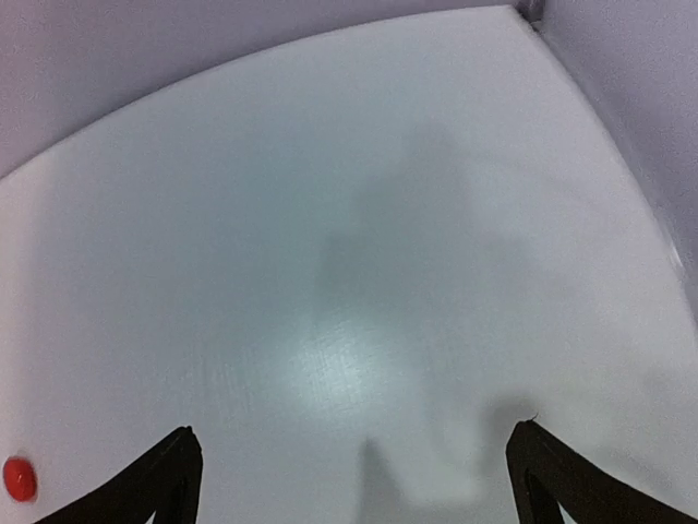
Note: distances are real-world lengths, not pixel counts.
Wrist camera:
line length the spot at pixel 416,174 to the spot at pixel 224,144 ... 19.3 centimeters
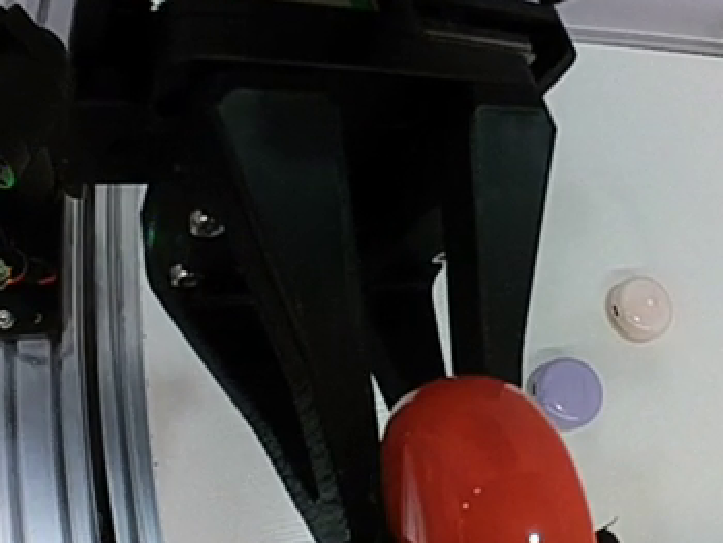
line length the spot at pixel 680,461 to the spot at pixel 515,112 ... 42.4 centimeters
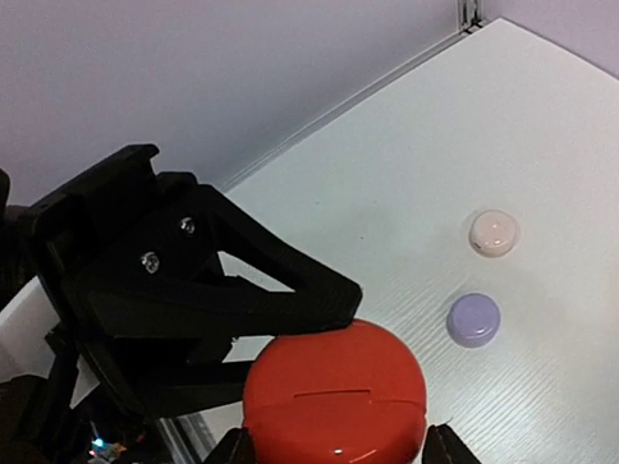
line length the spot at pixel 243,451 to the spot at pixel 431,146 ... 48.7 centimeters
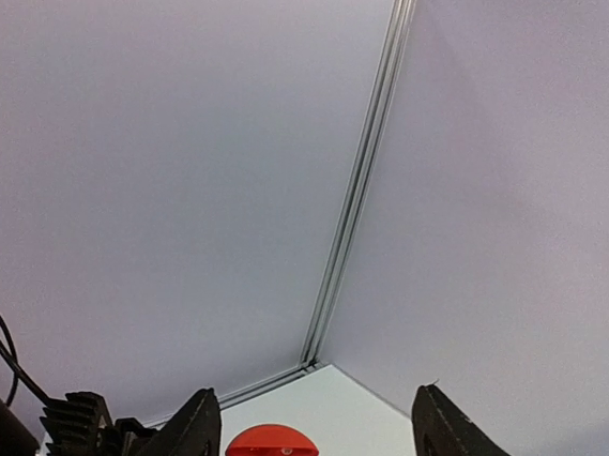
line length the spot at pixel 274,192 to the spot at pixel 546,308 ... 52.2 centimeters
